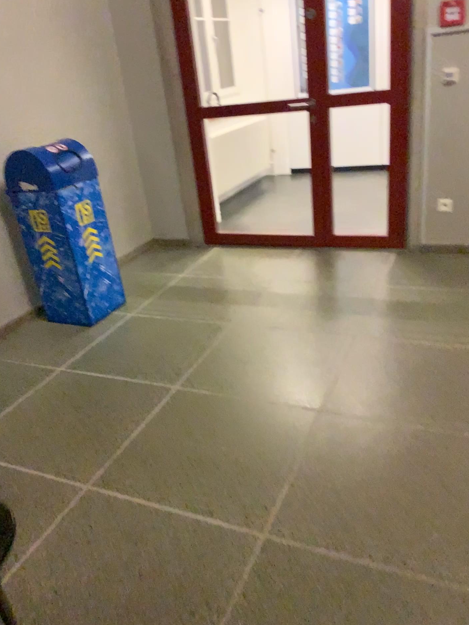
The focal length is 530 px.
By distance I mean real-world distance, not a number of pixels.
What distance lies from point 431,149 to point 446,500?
247 centimetres

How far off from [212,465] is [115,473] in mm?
379

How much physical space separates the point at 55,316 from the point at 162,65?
6.91 feet

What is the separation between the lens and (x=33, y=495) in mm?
1988

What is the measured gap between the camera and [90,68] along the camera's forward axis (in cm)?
382

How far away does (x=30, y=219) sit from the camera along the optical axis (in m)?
3.12

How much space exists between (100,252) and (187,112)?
4.72 feet

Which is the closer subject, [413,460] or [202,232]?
[413,460]

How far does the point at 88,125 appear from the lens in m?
3.84

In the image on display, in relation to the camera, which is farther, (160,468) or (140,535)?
(160,468)

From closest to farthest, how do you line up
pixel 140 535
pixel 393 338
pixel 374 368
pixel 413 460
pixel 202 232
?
pixel 140 535 < pixel 413 460 < pixel 374 368 < pixel 393 338 < pixel 202 232

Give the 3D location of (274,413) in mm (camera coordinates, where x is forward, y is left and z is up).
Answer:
(2290, -173, -437)

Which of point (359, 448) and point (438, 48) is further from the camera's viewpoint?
point (438, 48)

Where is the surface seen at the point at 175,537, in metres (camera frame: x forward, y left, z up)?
(1.75, 0.20, -0.74)

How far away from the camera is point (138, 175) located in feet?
14.7

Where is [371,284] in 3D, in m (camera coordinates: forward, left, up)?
(3.43, -0.89, 0.18)

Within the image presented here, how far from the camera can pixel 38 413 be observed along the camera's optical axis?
8.14ft

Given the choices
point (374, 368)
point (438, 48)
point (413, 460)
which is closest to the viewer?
point (413, 460)

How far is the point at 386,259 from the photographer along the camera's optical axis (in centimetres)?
379

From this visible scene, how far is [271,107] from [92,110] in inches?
52.2

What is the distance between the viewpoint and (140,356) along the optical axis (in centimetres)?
288

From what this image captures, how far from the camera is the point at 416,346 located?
270cm

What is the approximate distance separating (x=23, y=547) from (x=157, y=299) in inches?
80.3
